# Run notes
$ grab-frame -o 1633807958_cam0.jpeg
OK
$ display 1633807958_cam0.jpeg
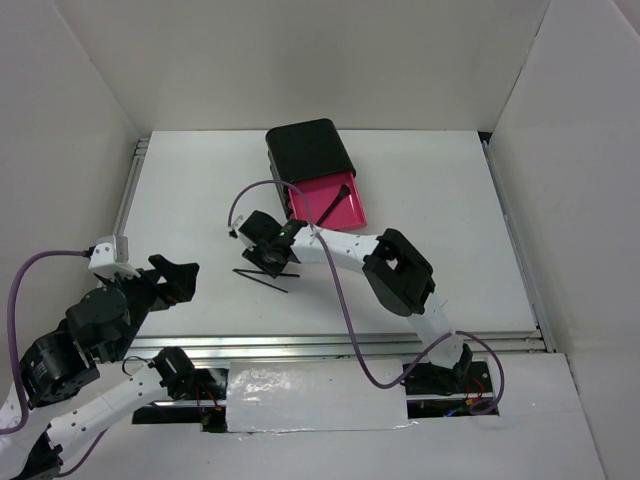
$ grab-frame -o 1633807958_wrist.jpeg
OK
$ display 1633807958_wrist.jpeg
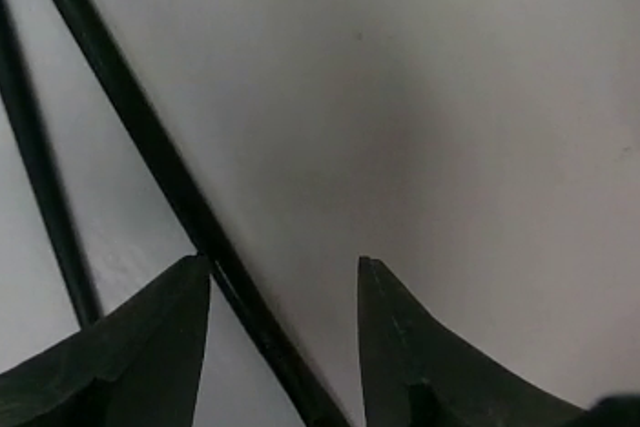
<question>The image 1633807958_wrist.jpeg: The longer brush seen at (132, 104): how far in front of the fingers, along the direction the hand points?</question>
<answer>24 mm or so.</answer>
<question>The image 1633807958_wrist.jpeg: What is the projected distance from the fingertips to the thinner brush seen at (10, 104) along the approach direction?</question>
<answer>Around 22 mm to go.</answer>
